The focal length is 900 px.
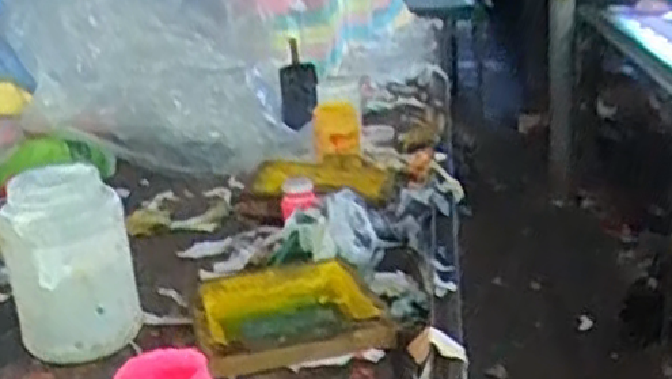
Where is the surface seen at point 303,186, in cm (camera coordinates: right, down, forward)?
(-5.6, -0.4, 153.5)

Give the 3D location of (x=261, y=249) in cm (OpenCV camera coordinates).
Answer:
(-12.7, 10.1, 152.2)

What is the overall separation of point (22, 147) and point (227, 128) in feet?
1.47

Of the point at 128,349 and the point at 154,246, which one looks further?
the point at 154,246

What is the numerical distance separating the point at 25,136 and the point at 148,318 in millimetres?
806

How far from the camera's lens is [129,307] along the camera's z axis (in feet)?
4.09

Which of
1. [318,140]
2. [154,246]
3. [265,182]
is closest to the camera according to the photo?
[154,246]

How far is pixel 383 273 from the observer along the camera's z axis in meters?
1.40

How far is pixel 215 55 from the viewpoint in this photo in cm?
219.2

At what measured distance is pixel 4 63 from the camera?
2.30 m

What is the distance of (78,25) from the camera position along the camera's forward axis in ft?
7.27

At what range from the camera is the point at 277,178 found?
1.79 metres

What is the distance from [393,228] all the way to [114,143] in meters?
0.90

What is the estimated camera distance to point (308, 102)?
2244 millimetres

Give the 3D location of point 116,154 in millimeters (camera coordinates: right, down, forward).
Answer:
(-536, -86, 2190)

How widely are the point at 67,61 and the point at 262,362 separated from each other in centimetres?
121.4

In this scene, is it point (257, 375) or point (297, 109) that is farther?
point (297, 109)

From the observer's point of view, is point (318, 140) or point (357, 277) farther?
point (318, 140)

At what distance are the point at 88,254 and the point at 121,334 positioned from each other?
133mm

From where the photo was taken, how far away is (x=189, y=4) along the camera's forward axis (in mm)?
2586

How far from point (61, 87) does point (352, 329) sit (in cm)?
113.3

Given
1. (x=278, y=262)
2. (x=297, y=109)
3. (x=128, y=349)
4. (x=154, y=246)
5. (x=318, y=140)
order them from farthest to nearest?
1. (x=297, y=109)
2. (x=318, y=140)
3. (x=154, y=246)
4. (x=278, y=262)
5. (x=128, y=349)

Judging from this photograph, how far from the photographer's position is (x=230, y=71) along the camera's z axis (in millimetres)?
2128
